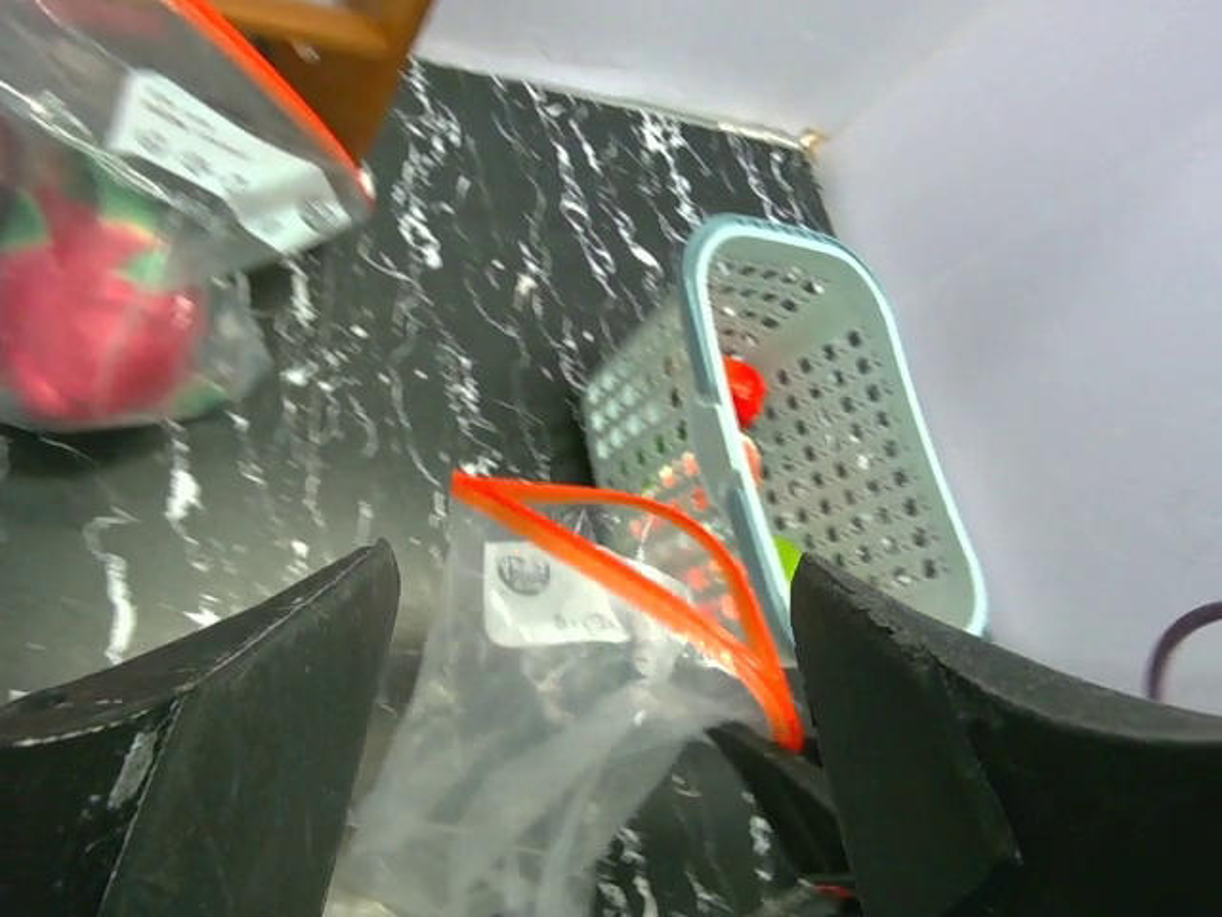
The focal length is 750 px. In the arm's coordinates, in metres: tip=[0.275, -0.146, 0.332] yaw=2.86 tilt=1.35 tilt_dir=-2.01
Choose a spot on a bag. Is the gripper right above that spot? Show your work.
Bag: at (167, 167)
Where the gripper would land: (256, 709)
Error right in the picture ≈ -0.102 m
Error up in the picture ≈ 0.208 m
Picture right, in the arm's axes = (cos(yaw), sin(yaw)) = (cos(2.86), sin(2.86)) = (-0.961, 0.278)
Picture up, in the arm's axes = (-sin(yaw), cos(yaw)) = (-0.278, -0.961)
Move = error right * picture right + error up * picture up = -0.102 * (-0.961, 0.278) + 0.208 * (-0.278, -0.961) = (0.040, -0.228) m
Target = tip + move = (0.275, -0.146) + (0.040, -0.228) = (0.315, -0.374) m
Length of the move = sqrt(0.040^2 + (-0.228)^2) = 0.231 m
Lined up (within 0.02 m)? 0.231 >= 0.02, so no
